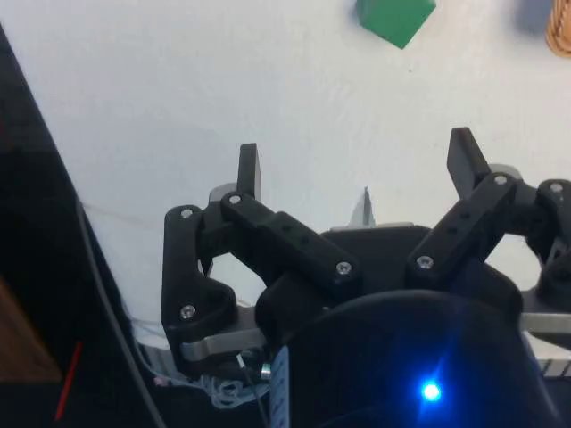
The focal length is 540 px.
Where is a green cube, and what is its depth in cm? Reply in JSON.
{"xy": [395, 20], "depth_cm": 49.2}
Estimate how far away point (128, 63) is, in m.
0.58
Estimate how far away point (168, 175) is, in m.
0.69
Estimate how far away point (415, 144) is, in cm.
65.1
